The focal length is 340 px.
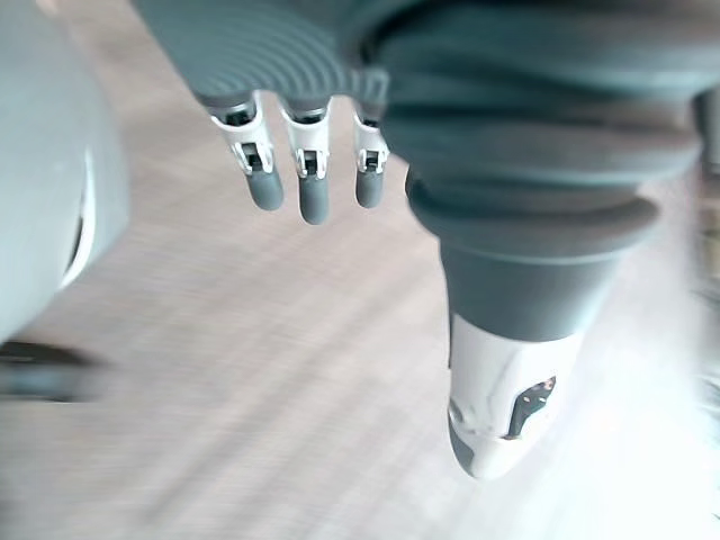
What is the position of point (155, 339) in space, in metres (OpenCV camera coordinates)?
(-0.312, 0.090, 0.504)

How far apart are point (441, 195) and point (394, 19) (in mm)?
26

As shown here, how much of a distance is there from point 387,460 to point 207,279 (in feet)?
1.797

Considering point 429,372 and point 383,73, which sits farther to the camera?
point 429,372

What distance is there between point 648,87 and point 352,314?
2.199ft

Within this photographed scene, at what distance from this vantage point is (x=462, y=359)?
8.9cm

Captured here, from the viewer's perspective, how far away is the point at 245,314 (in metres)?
0.578

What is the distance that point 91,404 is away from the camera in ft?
1.518

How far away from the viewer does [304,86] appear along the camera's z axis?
0.207ft

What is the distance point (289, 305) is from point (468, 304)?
1.882ft

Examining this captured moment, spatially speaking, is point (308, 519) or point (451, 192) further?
point (308, 519)

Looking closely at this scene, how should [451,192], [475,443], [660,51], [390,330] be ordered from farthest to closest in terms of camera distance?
[390,330] > [475,443] > [451,192] > [660,51]

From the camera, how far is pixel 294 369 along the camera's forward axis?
2.065 feet

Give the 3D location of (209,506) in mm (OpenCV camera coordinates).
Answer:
(-254, 368, 550)

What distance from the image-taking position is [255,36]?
5.4 cm

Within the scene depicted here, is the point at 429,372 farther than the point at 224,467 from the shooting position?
Yes

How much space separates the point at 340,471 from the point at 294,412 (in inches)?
6.91

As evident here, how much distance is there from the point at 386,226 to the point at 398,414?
427 millimetres

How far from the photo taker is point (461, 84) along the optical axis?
0.047m

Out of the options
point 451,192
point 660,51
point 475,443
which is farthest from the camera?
point 475,443

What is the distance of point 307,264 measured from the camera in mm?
641

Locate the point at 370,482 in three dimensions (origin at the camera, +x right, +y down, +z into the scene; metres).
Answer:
(0.006, 0.440, 0.736)

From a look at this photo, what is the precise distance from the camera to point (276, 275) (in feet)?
1.993
